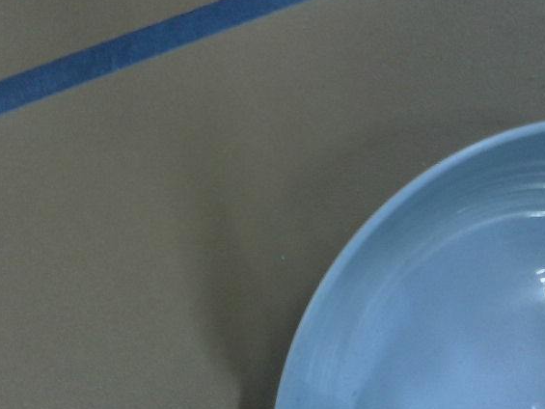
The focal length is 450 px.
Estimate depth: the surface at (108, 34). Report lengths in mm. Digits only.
145
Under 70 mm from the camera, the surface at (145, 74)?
nope
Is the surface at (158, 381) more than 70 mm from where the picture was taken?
yep
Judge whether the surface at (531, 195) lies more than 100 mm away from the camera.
yep
